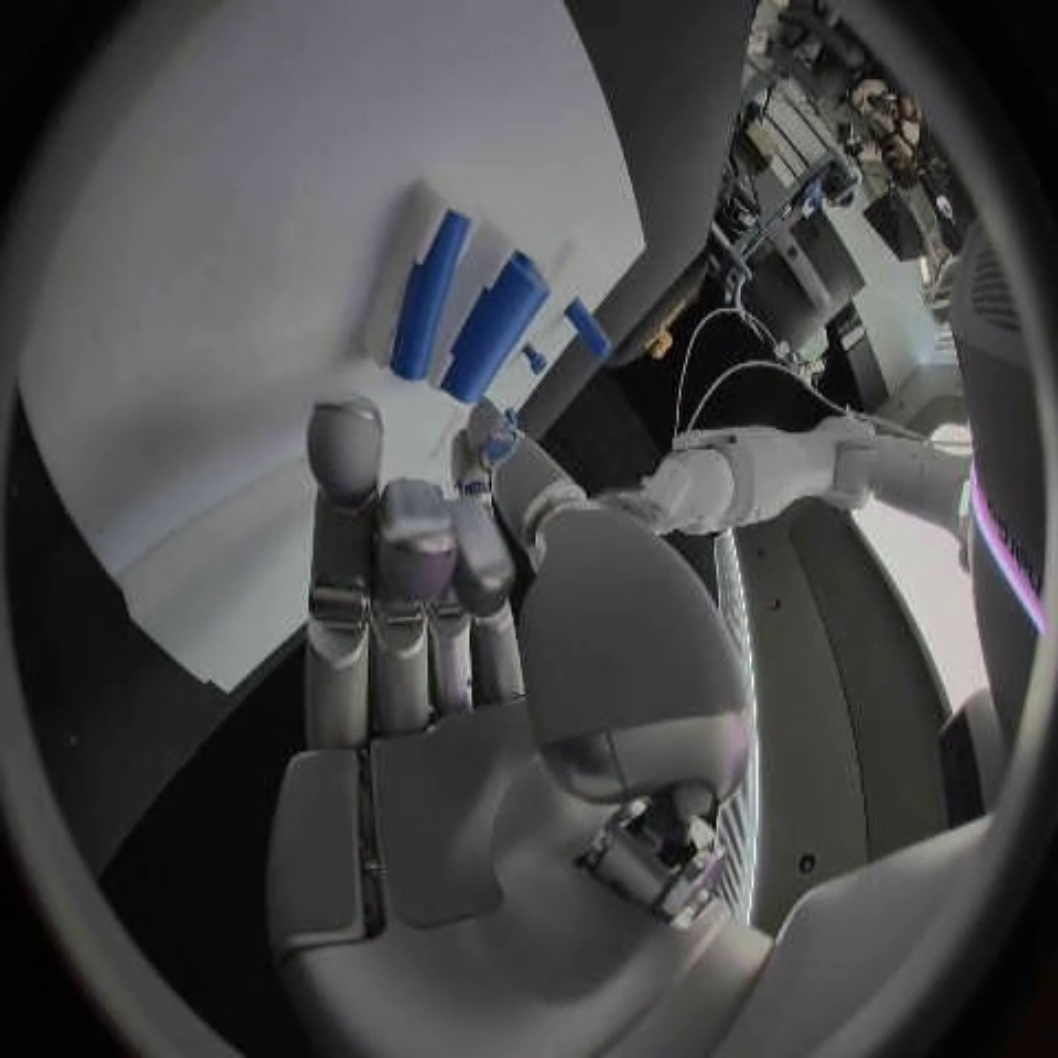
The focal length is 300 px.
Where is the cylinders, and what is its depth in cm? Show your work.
Pixel: (494, 325)
Opposite edges: (470, 314), (519, 344)
Size in the image = sqrt((519 - 470)^2 + (344 - 314)^2) = 57 px
Actual size ≈ 2.5 cm
Distance = focal length * actual size / size in the image = 300 * 2.5 / 57 = 13.2 cm
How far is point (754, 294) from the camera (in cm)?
84.1
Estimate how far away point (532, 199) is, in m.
0.104
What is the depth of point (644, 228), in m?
0.213
